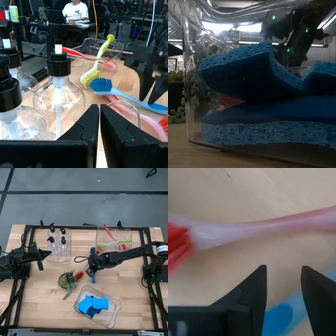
Relative to my fingers, the red brush seen at <259, 225> is on my left.
According to the wrist camera, the red brush seen at <259, 225> sits relative to the claw's center line at 2.4 centimetres up.
Moving straight along its axis, the tool tip reaches the level of the red brush seen at <259, 225> after 4.1 centimetres.
